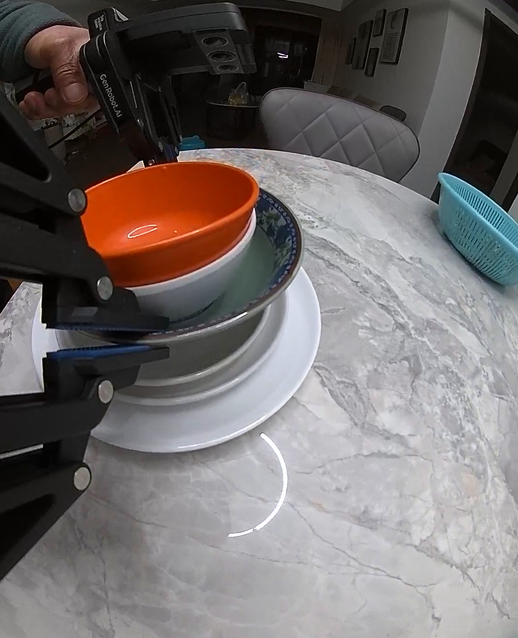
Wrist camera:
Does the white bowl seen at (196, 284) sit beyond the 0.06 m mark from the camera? Yes
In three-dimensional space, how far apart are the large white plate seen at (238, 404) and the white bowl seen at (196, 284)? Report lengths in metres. 0.083
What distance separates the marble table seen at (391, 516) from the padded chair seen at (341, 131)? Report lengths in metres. 0.860
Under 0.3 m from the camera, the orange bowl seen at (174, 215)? Yes
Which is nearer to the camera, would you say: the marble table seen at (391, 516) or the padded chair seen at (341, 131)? marble table
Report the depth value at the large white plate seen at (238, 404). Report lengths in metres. 0.160
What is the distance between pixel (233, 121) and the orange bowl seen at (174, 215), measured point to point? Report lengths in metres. 3.279
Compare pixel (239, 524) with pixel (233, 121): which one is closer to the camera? pixel (239, 524)
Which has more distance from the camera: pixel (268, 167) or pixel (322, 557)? pixel (268, 167)
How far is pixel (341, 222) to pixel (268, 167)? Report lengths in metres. 0.179
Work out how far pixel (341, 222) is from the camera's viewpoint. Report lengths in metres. 0.353
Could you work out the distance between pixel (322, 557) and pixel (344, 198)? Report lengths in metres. 0.442
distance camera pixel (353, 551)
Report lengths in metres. 0.128
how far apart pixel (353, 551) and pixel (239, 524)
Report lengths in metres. 0.078
